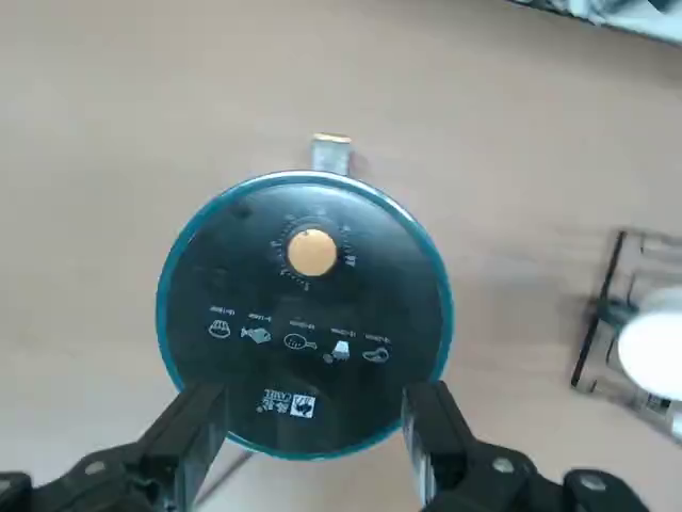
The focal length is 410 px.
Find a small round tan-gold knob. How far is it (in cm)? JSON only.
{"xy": [311, 252], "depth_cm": 26.0}
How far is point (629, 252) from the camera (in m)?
0.538
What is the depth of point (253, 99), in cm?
52.1
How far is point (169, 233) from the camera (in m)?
0.543
